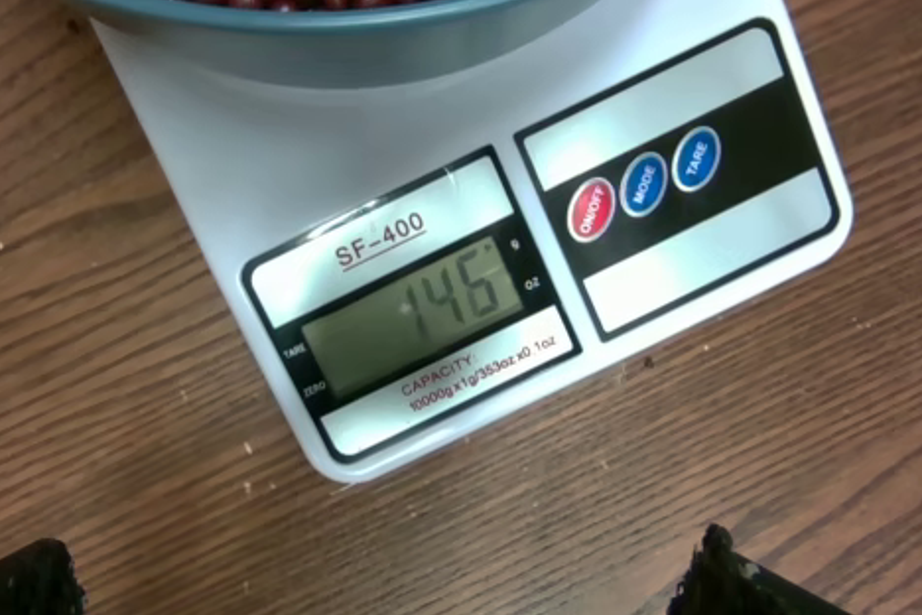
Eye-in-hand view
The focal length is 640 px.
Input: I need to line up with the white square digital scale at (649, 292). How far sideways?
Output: Roughly 2.6 inches to the right for the white square digital scale at (649, 292).
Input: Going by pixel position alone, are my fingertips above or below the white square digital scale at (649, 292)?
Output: In the frame, the fingertips are below the white square digital scale at (649, 292).
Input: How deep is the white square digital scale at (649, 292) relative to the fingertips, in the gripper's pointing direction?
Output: About 3.2 inches.
